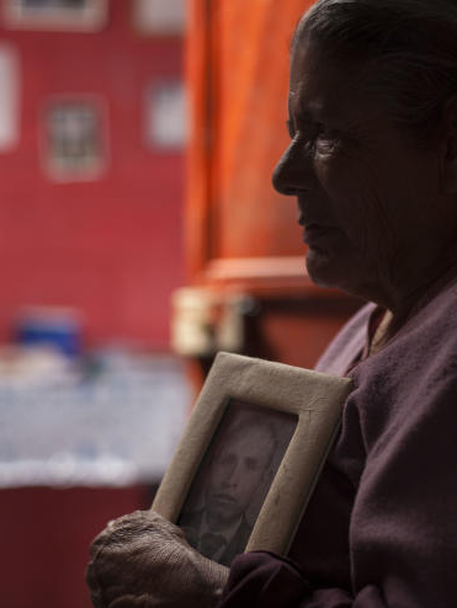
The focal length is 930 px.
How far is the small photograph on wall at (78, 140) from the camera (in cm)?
385.2
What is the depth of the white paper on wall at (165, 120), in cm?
385.7
